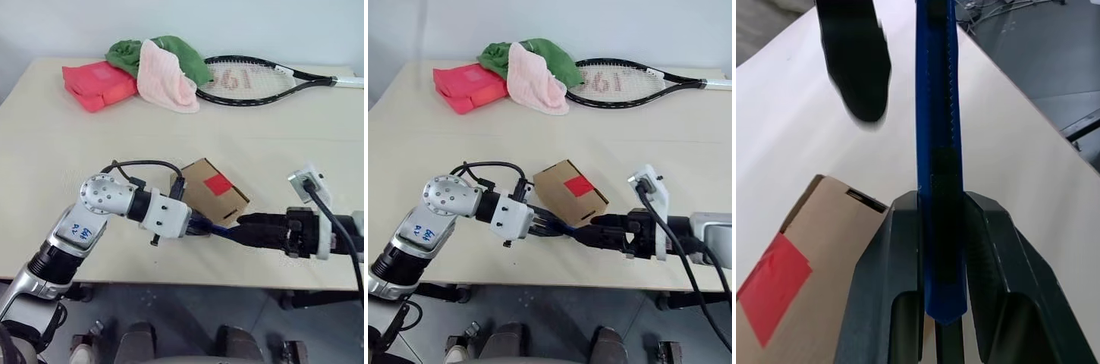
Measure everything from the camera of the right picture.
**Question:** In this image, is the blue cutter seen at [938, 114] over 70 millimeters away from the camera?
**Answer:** Yep

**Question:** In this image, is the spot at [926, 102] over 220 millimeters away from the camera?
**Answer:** Nope

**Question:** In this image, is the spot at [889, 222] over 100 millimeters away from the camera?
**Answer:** Nope

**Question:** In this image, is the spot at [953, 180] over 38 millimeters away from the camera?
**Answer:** Yep

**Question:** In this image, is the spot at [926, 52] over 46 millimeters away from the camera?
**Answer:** Yep

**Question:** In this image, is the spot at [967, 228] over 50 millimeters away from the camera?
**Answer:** Yep

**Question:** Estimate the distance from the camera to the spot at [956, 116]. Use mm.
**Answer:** 100 millimeters

